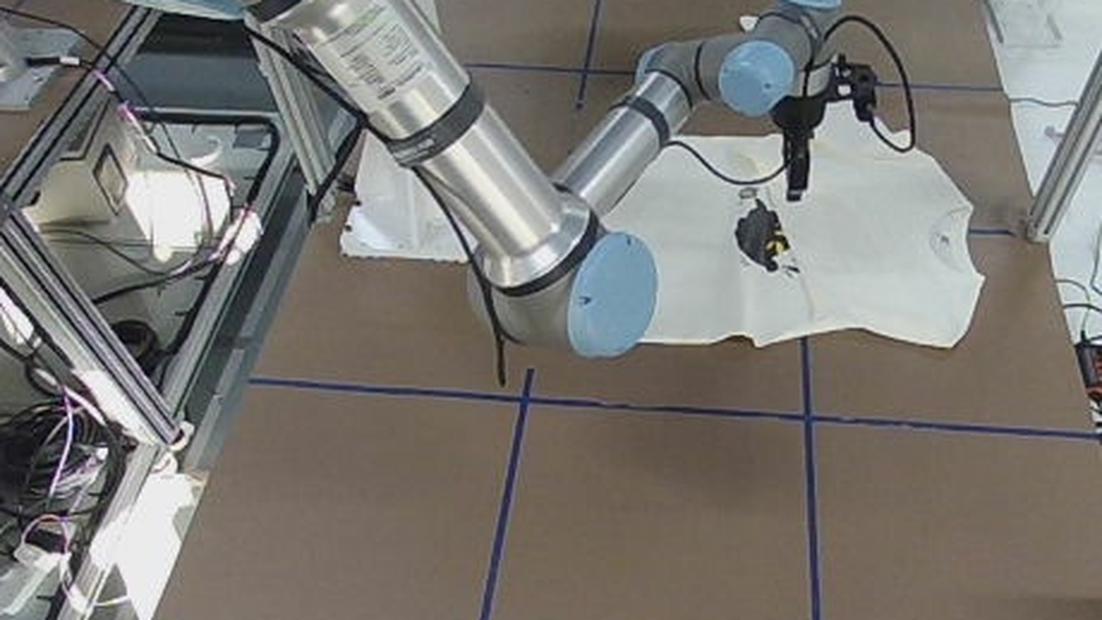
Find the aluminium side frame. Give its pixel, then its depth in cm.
(68, 341), 175.2 cm
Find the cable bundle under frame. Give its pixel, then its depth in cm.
(29, 489), 195.6 cm
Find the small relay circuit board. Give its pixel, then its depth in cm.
(1100, 365), 137.3 cm
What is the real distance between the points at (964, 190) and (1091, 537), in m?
0.669
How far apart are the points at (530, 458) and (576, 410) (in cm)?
9.9
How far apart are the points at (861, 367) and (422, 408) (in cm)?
63.1
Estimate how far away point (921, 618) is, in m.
1.065
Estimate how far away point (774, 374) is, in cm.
128.0
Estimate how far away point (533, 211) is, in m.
0.758
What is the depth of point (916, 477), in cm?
118.4
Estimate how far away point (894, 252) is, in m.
1.416
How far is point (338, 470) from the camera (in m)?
1.185
